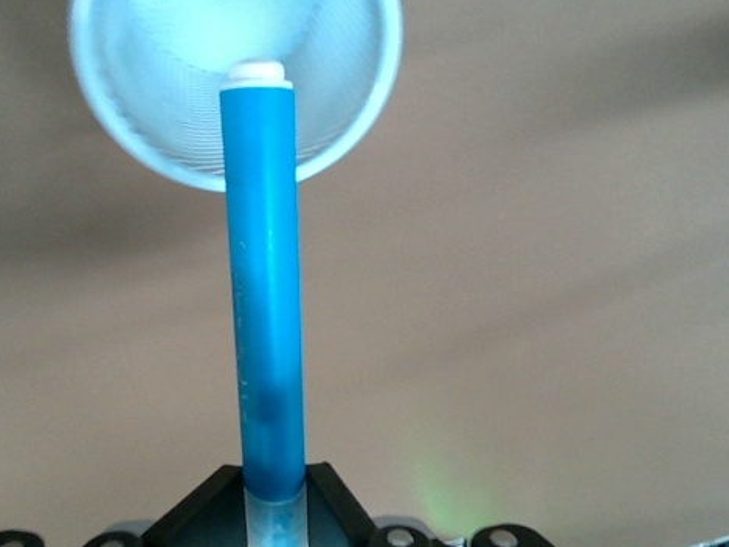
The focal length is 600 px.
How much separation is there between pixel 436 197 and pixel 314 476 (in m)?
0.217

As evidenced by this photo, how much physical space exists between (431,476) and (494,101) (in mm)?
338

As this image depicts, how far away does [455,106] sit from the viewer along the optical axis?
30.3 cm

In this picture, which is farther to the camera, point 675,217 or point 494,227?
point 675,217

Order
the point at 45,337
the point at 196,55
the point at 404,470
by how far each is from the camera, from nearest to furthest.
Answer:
the point at 196,55, the point at 45,337, the point at 404,470

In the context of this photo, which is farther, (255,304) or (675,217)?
(675,217)

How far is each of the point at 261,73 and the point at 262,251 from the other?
3.6 cm

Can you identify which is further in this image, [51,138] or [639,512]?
[639,512]

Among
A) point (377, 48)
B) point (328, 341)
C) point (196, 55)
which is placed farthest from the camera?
point (328, 341)

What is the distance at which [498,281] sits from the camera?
1.275 ft

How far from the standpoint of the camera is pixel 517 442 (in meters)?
0.518

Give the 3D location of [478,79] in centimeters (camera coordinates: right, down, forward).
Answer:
(5.5, -9.5, 29.7)

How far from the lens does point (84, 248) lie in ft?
0.978

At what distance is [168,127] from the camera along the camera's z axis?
19.2 centimetres

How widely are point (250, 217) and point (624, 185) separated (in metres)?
0.301

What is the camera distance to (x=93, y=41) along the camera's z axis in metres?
0.154

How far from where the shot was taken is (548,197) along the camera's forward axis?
35.5cm

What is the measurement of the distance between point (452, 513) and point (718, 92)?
0.416 m

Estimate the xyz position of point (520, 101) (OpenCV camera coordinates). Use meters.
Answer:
(0.078, -0.087, 0.310)

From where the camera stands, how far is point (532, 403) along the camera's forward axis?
1.599 ft

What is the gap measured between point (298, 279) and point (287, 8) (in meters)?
0.161

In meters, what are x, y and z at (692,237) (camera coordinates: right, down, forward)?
(0.213, -0.023, 0.408)

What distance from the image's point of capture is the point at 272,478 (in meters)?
0.139
